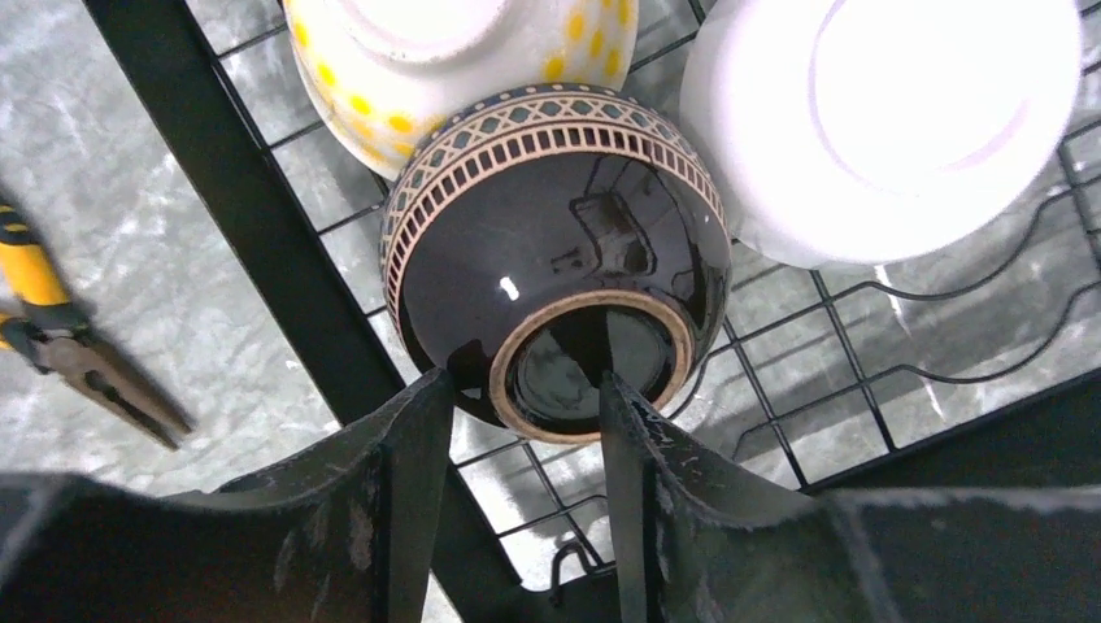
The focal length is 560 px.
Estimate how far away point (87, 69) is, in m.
0.230
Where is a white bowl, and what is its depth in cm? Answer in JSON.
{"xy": [877, 109], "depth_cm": 14.3}
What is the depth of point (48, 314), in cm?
24.0
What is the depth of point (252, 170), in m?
0.212
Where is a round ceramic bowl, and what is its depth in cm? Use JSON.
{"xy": [556, 240], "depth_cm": 12.6}
